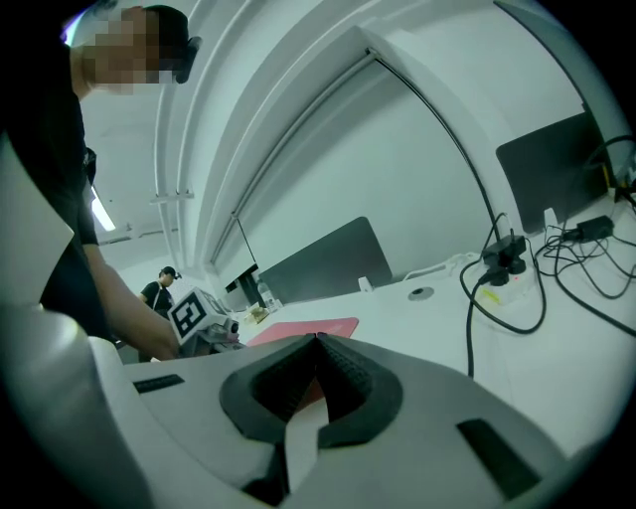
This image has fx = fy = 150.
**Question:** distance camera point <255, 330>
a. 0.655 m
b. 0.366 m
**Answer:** a

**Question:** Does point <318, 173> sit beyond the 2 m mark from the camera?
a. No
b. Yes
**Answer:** a

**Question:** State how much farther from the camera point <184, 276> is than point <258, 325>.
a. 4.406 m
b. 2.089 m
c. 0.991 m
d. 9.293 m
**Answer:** b

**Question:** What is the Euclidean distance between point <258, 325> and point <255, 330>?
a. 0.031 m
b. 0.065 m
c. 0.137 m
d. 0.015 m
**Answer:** b

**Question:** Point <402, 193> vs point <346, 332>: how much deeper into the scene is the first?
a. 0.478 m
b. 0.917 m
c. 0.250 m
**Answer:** c

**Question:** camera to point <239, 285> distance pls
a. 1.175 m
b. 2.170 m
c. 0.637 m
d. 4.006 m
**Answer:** b

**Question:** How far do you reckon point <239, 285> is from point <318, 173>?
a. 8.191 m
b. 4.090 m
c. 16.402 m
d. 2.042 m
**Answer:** d

